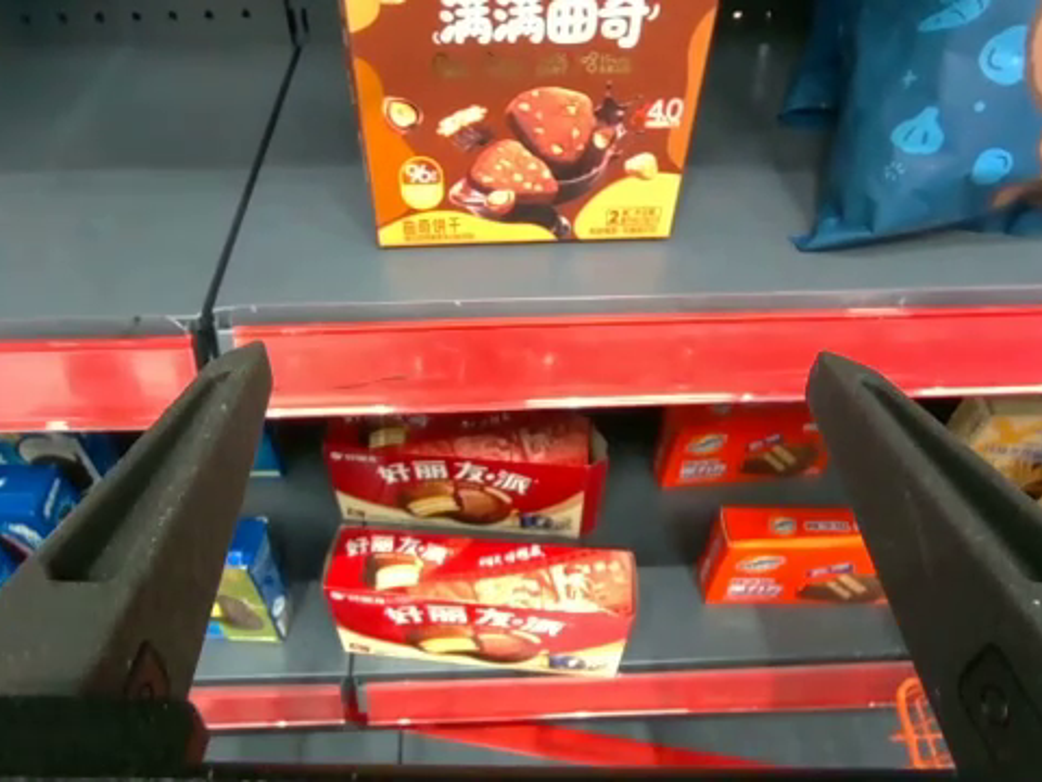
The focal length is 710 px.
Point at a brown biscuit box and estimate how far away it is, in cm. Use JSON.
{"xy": [528, 96], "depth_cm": 27.5}
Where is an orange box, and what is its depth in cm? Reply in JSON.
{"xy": [784, 555], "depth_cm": 60.1}
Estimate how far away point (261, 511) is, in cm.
71.4
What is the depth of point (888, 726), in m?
0.639
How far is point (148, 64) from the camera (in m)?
0.457
